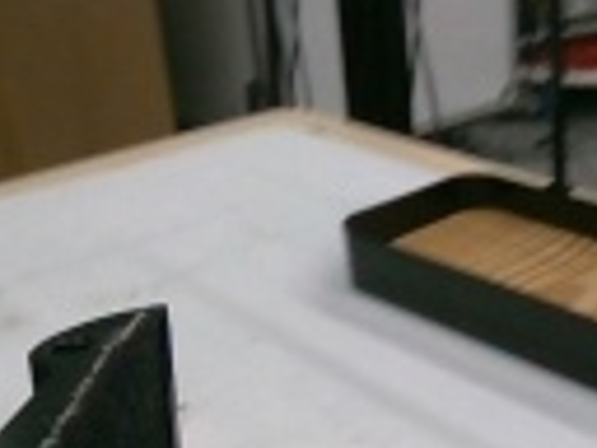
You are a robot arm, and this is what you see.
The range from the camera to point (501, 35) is 246.2cm.
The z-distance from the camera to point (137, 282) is 51.0cm.
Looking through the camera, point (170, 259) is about 53.2cm away.
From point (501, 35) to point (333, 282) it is 208.9cm.
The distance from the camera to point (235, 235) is 55.5cm.
